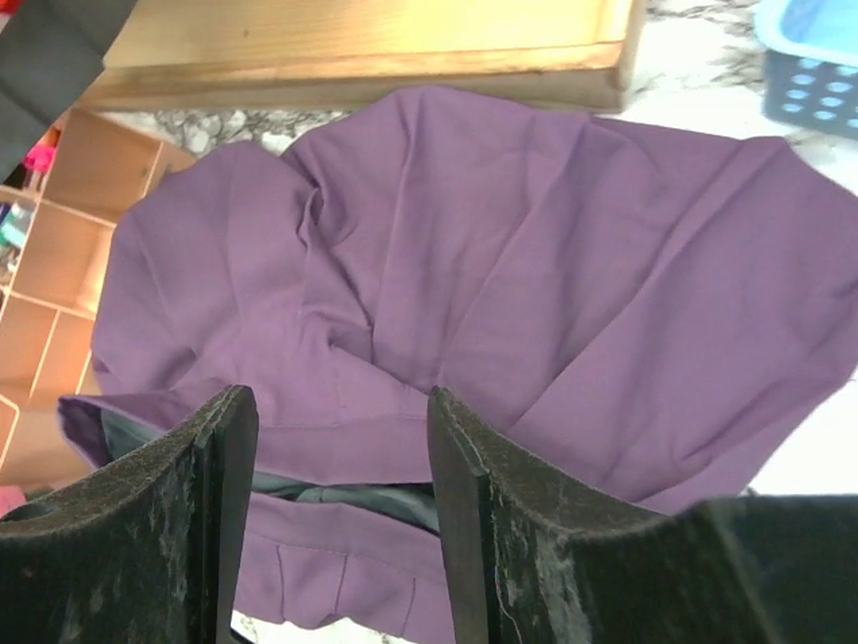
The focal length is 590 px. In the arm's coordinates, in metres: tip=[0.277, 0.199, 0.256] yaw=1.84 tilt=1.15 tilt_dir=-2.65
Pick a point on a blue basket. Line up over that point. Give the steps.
Blue basket: pixel (816, 26)
Going straight down, the gripper lands at: (533, 430)
Error right in the image ≈ 0.173 m
Error up in the image ≈ 0.215 m
Image right, in the arm's axes = (cos(yaw), sin(yaw)) = (cos(1.84), sin(1.84)) = (-0.266, 0.964)
Image up, in the arm's axes = (-sin(yaw), cos(yaw)) = (-0.964, -0.266)
Move = error right × image right + error up × image up = 0.173 × (-0.266, 0.964) + 0.215 × (-0.964, -0.266) = (-0.253, 0.110) m
New position = tip + move = (0.277, 0.199) + (-0.253, 0.110) = (0.024, 0.309) m
Distance to move = √((-0.253)² + 0.110²) = 0.276 m
Lined up before moving (within 0.02 m)? 0.276 ≥ 0.02, so no
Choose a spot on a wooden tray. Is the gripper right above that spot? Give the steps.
Wooden tray: pixel (351, 33)
Going straight down, the gripper lands at: (533, 430)
Error right in the image ≈ -0.116 m
Error up in the image ≈ 0.314 m
Image right, in the arm's axes = (cos(yaw), sin(yaw)) = (cos(1.84), sin(1.84)) = (-0.266, 0.964)
Image up, in the arm's axes = (-sin(yaw), cos(yaw)) = (-0.964, -0.266)
Move = error right × image right + error up × image up = -0.116 × (-0.266, 0.964) + 0.314 × (-0.964, -0.266) = (-0.272, -0.195) m
New position = tip + move = (0.277, 0.199) + (-0.272, -0.195) = (0.005, 0.004) m
Distance to move = √((-0.272)² + (-0.195)²) = 0.335 m
Lined up (within 0.02 m)? 0.335 ≥ 0.02, so no
